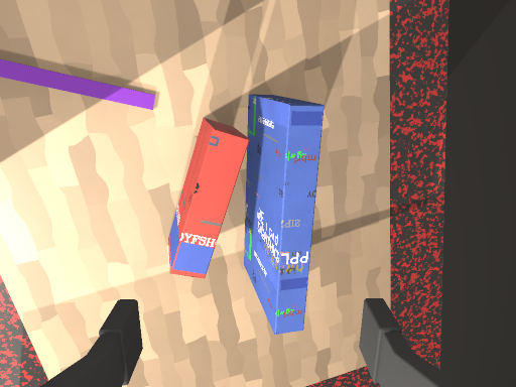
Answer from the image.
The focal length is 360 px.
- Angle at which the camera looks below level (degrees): 66
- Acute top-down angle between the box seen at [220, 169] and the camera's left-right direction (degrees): 71
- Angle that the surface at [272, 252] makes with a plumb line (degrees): 0
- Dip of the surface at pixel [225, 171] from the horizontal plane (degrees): 0
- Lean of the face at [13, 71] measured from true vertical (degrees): 90
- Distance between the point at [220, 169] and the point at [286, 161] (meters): 0.054
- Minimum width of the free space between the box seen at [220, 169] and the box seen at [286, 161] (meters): 0.012
